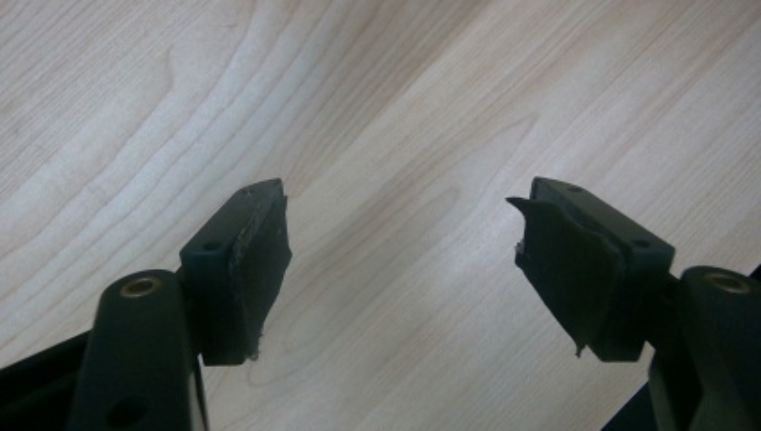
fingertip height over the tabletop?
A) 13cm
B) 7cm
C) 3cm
B

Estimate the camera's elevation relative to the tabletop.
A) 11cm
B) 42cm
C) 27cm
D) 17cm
D

